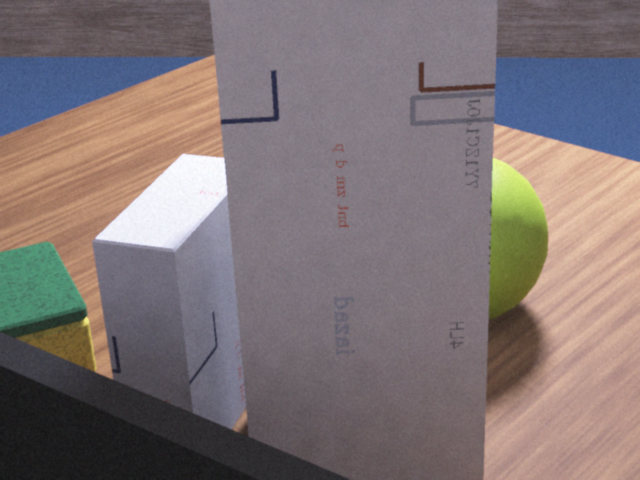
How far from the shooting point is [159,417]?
294 millimetres

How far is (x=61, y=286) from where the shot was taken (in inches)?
17.47

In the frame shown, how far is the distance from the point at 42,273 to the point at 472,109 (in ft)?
0.712

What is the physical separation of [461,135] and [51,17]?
266.9 cm

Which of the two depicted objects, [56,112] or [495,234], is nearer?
[495,234]

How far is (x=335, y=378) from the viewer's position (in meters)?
0.339

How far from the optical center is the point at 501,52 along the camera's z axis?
2.728 metres

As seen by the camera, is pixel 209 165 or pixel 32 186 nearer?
pixel 209 165

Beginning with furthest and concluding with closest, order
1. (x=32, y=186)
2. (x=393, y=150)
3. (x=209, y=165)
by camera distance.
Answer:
(x=32, y=186)
(x=209, y=165)
(x=393, y=150)

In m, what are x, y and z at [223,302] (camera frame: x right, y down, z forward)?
(-0.032, 0.021, 0.389)

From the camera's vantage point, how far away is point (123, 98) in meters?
0.705

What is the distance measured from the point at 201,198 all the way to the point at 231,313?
0.145 ft

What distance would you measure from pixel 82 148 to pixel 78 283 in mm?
151

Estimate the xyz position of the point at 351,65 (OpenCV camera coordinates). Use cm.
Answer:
(0.8, -4.4, 29.4)

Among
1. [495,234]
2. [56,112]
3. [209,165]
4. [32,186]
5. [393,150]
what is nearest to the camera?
[393,150]

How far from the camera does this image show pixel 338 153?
1.003ft

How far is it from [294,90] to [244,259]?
0.051m

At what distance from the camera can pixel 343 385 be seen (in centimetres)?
34.0

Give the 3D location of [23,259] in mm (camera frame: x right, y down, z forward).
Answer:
(-118, 8, 464)

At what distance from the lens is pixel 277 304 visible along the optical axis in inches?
12.86

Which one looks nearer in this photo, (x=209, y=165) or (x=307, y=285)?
(x=307, y=285)

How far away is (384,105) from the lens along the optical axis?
0.984ft

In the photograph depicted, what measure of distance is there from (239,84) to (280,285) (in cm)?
6.0
